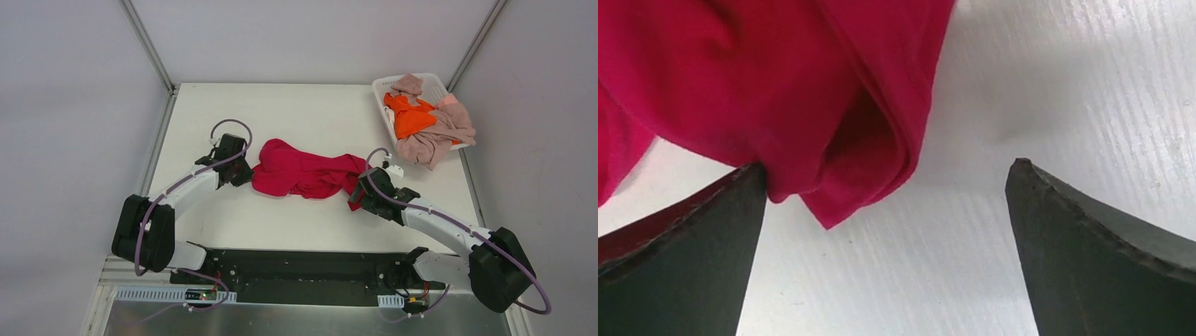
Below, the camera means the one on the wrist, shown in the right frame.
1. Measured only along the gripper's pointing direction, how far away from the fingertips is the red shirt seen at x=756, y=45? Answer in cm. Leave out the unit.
2.6
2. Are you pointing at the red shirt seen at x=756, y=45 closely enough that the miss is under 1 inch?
no
